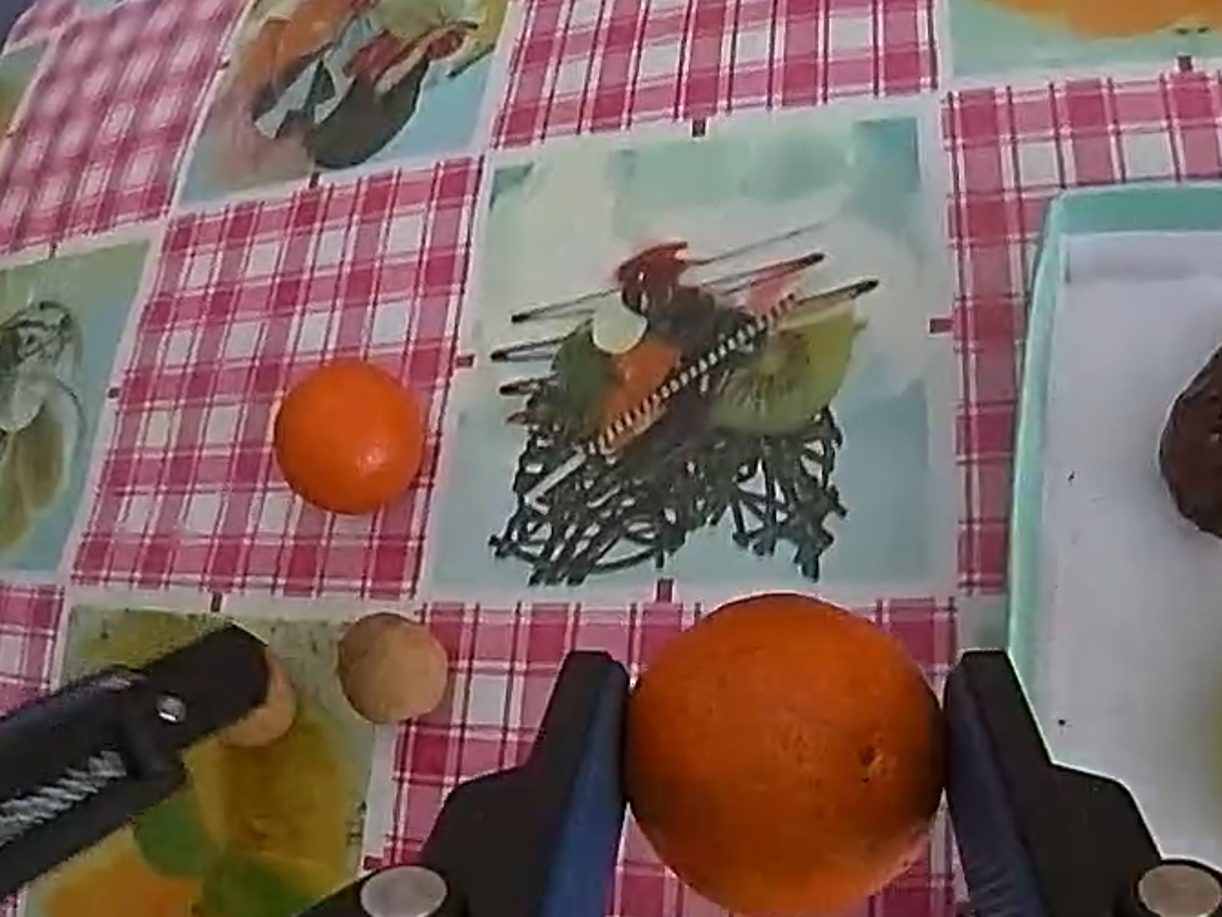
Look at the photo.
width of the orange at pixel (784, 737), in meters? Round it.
Around 0.03 meters
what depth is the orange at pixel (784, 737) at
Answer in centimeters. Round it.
Around 10 centimeters
